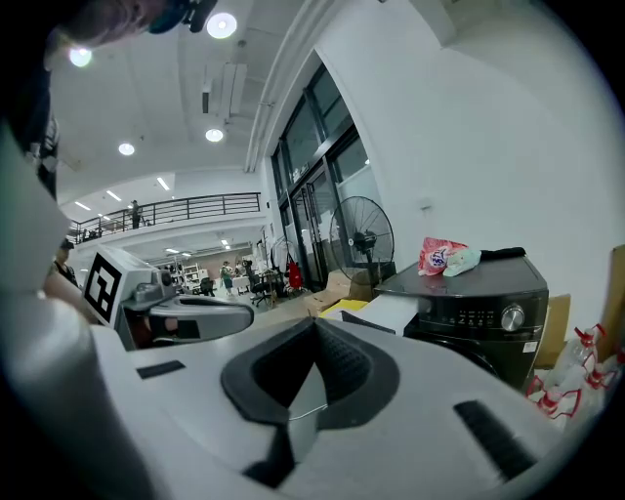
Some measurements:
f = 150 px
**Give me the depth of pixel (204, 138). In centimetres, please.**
332.1

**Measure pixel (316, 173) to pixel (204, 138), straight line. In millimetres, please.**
4054

